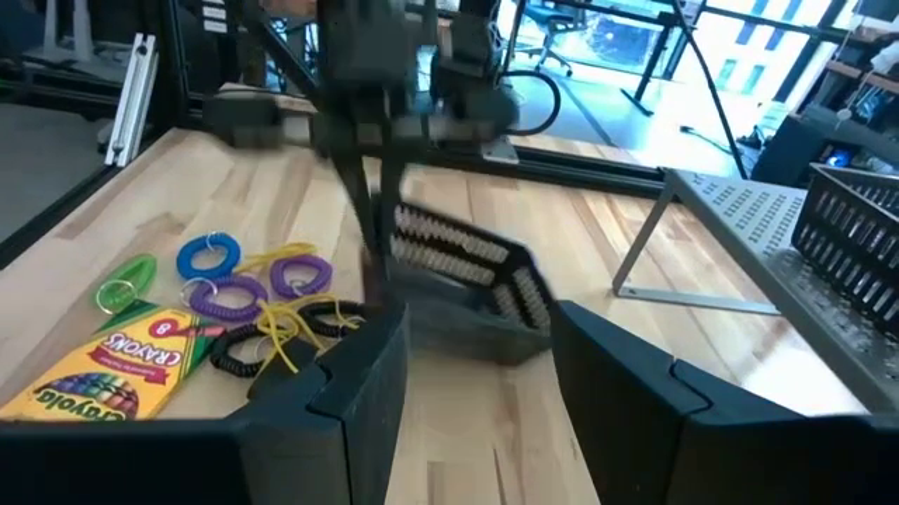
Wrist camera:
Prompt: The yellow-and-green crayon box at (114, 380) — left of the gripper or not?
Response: Yes

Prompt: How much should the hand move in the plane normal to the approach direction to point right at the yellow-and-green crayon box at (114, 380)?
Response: 209 millimeters to the left, 112 millimeters down.

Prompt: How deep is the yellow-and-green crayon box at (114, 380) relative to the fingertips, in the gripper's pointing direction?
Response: 130 millimeters.

